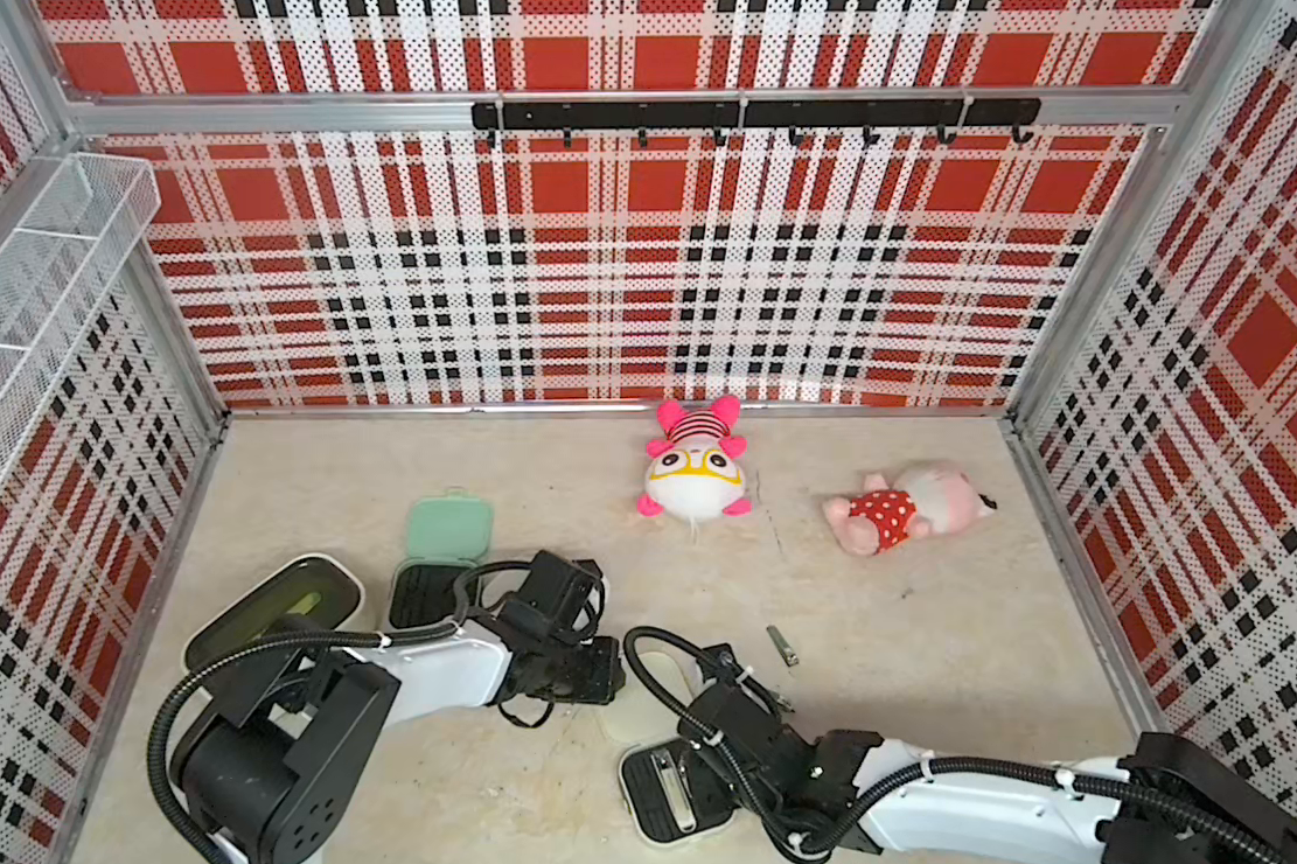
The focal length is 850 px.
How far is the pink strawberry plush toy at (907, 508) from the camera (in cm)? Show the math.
Actual span: about 20.3 cm
Opposite edges: (827, 526), (987, 491)
Span in the image = sqrt((987 - 827)^2 + (526 - 491)^2) = 164 px
Depth = focal length * actual span / span in the image = 850 * 20.3 / 164 = 105.2 cm
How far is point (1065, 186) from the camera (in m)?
1.006
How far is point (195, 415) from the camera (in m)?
1.222
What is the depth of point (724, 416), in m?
1.140
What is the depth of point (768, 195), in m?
1.024
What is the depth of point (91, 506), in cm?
98.9
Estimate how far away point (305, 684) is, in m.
0.553
